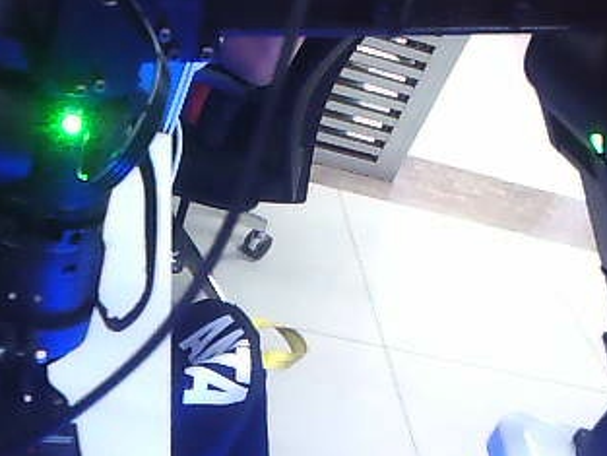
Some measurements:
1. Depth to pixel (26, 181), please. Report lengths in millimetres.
304
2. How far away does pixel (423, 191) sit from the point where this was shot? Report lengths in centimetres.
262.7
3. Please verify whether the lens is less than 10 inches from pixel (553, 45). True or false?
False.
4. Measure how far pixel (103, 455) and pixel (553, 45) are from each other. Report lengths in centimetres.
33.3
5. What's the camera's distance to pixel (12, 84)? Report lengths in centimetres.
28.6
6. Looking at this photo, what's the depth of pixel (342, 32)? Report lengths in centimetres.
32.1
